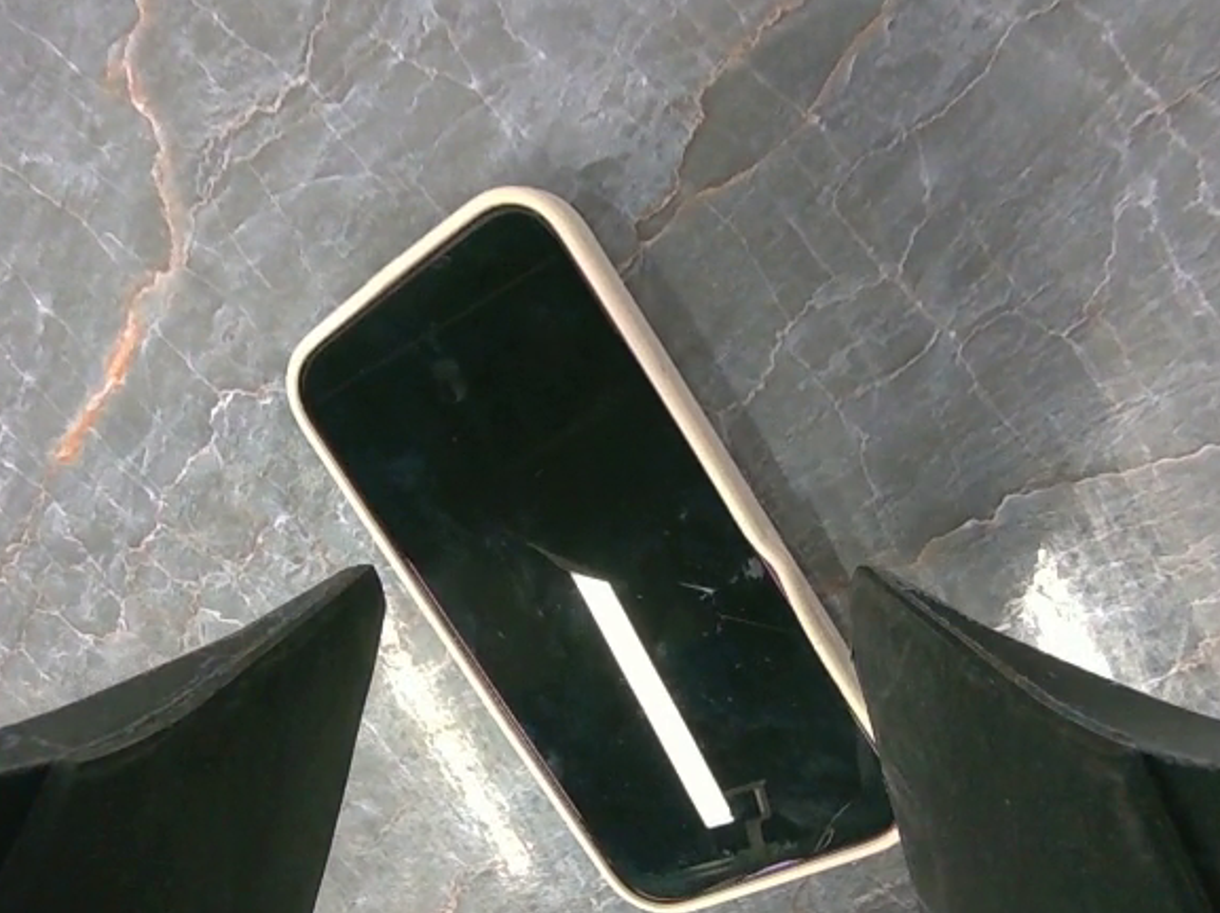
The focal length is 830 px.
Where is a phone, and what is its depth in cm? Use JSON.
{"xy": [493, 404], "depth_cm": 16.4}
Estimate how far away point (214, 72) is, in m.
0.17
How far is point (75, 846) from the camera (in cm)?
6.7
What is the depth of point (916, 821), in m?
0.12
